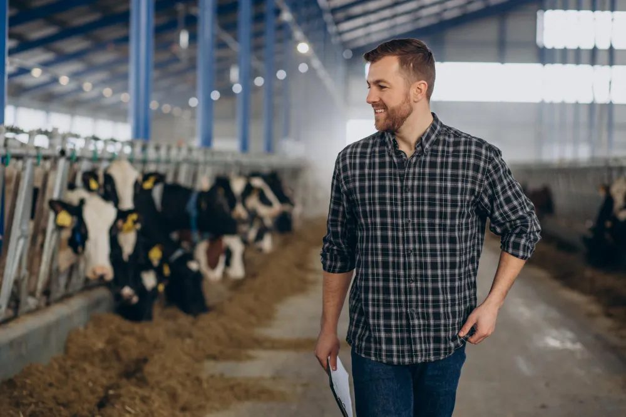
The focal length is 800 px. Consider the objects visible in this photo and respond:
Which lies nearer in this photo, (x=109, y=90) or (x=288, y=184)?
(x=288, y=184)

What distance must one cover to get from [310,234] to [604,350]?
8358mm

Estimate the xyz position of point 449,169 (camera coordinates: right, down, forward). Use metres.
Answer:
(0.43, -0.12, 2.50)

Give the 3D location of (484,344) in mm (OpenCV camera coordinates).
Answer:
(1411, 1125, 6574)

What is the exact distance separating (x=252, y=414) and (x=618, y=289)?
5407 mm

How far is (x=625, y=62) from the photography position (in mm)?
27766

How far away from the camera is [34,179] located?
5.33 meters

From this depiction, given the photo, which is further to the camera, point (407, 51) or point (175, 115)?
point (175, 115)

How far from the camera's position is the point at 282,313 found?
25.5 feet

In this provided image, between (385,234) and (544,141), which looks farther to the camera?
(544,141)

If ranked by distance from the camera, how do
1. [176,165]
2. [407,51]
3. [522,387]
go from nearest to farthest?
[407,51], [522,387], [176,165]

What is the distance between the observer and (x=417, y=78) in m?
2.49

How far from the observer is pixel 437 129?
2.55 meters

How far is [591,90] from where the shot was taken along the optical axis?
23859mm

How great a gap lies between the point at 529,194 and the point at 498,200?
14.9m

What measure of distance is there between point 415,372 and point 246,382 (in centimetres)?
289

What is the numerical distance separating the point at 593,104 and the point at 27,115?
2230cm

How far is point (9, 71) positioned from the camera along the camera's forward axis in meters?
27.2

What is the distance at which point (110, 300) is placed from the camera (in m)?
6.28

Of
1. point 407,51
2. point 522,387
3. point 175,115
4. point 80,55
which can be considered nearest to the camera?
point 407,51

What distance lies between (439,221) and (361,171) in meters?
0.29

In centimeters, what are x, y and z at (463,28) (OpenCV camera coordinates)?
(705, -844, 3734)

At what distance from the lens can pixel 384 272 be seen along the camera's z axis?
253cm
